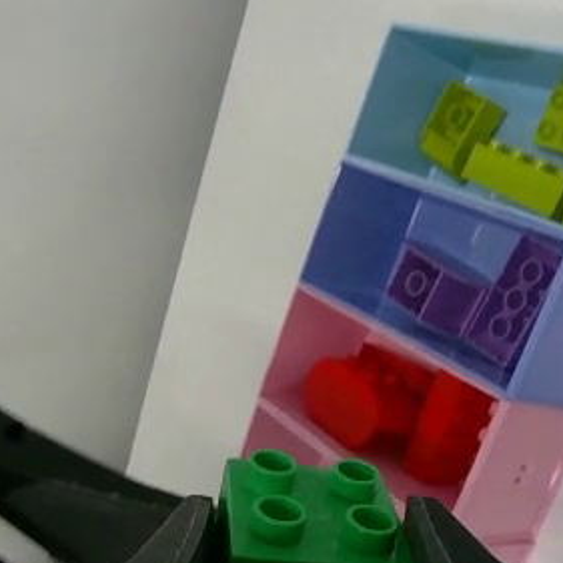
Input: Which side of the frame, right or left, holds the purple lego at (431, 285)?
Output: right
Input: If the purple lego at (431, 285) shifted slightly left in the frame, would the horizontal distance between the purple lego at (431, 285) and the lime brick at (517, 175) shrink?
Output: no
